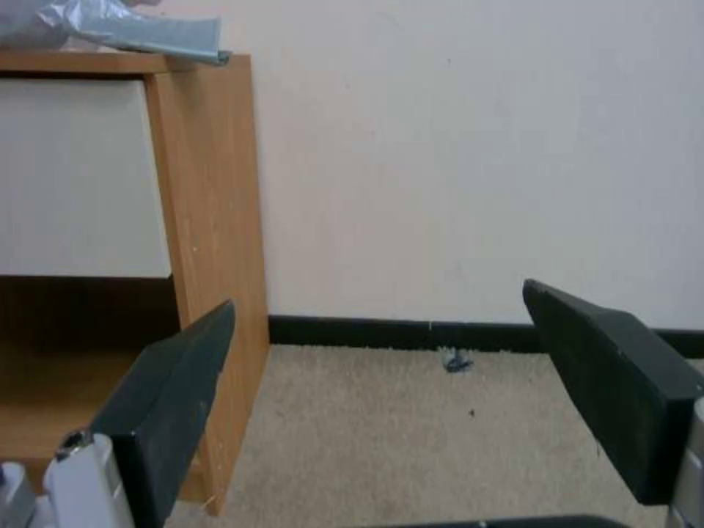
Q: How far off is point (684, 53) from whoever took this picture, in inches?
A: The depth is 27.2 inches.
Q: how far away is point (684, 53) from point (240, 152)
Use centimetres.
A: 86.5 centimetres or so.
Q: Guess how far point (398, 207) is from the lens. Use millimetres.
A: 775 millimetres or so.
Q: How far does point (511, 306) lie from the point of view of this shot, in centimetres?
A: Somewhere near 86.3 centimetres.
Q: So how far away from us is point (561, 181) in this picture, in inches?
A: I'd say 30.2 inches.
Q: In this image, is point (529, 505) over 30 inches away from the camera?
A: no
